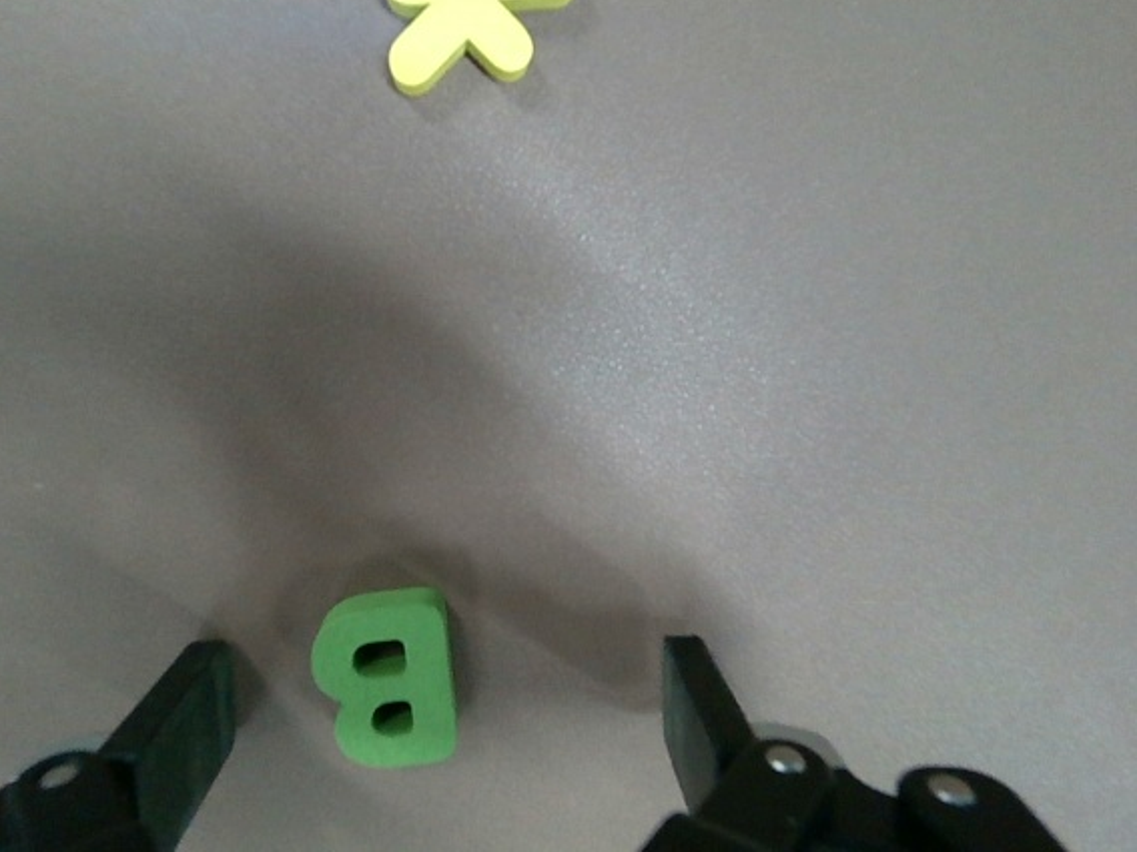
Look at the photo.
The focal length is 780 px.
Edge to edge, the green letter at column 382, row 650 spans 2.3cm.
From the viewpoint of this photo, the green letter at column 382, row 650 is 14.2cm away.
